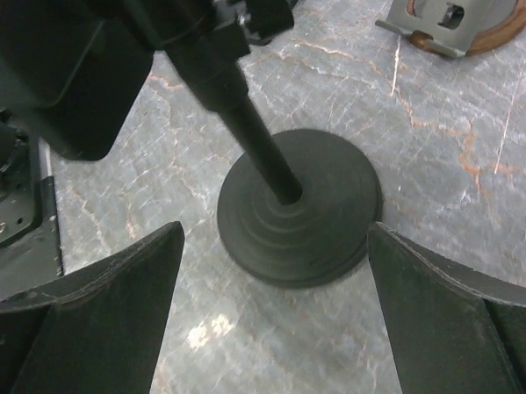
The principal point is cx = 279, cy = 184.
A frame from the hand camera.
<question>Where does the wooden disc lie, in inches, relative to the point between the gripper's closed fingertips? Use camera axes x right, y down, z forward.</question>
<answer>(6.1, -4.9, 3.6)</answer>
